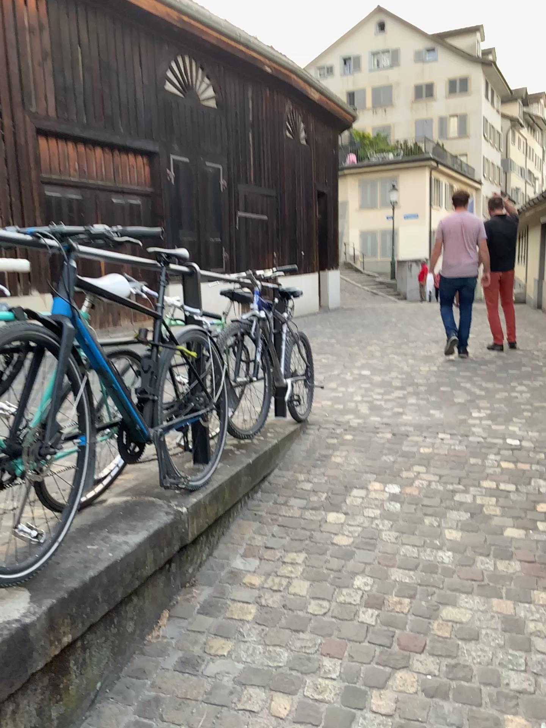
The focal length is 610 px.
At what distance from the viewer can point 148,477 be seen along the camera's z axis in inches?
107

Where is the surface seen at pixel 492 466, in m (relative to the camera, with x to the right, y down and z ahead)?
(1.26, 0.61, 3.52)

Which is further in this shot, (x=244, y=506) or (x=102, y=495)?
(x=244, y=506)

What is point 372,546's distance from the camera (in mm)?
2727

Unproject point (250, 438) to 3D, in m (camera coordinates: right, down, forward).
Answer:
(-0.14, 0.43, 3.45)

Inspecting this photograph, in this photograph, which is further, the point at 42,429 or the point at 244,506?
the point at 244,506

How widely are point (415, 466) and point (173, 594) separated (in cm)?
171

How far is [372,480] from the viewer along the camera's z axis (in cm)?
341

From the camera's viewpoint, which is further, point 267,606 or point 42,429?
point 267,606

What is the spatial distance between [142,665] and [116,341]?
116 cm

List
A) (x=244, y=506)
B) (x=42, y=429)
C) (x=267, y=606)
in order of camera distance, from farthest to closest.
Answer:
(x=244, y=506) > (x=267, y=606) > (x=42, y=429)

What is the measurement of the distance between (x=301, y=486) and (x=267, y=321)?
1.18 m

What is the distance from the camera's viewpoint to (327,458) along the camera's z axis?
148 inches

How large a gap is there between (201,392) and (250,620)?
1.00m

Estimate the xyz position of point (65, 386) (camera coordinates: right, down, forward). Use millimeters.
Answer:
(-612, 73, 1782)

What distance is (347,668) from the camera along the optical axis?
1.99 meters

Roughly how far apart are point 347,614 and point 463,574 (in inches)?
21.8

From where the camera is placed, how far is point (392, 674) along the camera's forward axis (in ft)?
6.43

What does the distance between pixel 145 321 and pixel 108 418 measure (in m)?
0.46

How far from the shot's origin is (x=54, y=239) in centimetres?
177

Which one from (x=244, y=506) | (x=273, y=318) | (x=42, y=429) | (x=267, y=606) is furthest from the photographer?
(x=273, y=318)

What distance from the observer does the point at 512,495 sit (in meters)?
3.16

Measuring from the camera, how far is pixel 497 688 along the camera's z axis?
1.89 m
